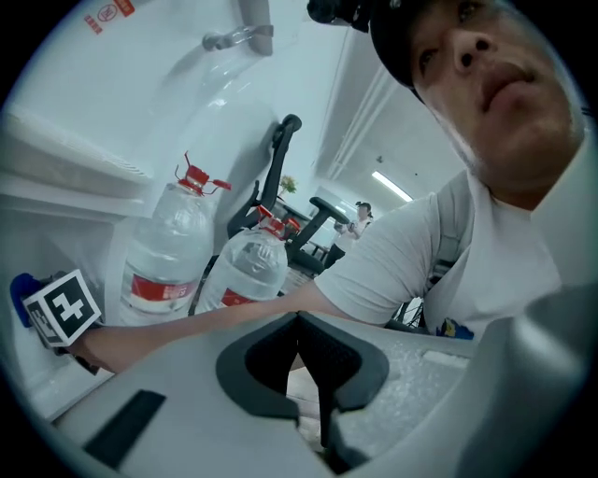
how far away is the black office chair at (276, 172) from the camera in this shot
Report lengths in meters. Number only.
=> 0.66
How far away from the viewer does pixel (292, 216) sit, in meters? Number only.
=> 1.24
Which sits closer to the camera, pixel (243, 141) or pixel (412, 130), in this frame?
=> pixel (243, 141)
